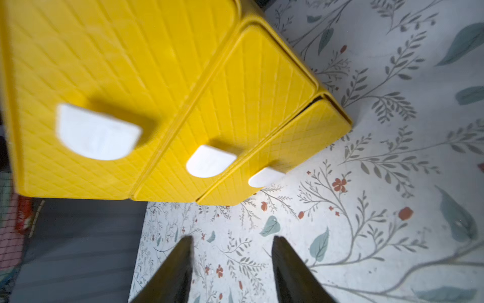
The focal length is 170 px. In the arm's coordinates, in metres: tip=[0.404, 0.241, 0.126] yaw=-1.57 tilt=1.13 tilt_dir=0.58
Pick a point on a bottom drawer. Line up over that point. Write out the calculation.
Bottom drawer: at (288, 146)
Going straight down, the gripper lands at: (327, 237)
Offset right in the image ≈ 0.002 m
Offset up in the image ≈ 0.074 m
Image right, in the arm's axes = (cos(yaw), sin(yaw)) = (cos(-1.57), sin(-1.57)) = (0.001, -1.000)
Image up, in the arm's axes = (-sin(yaw), cos(yaw)) = (1.000, 0.001)
Move = offset right × image right + offset up × image up = 0.002 × (0.001, -1.000) + 0.074 × (1.000, 0.001) = (0.074, -0.002) m
Goal = tip + move = (0.404, 0.241) + (0.074, -0.002) = (0.478, 0.239) m
Length of the move = √(0.074² + (-0.002)²) = 0.074 m
Already lined up (within 0.02 m)? 0.074 ≥ 0.02, so no
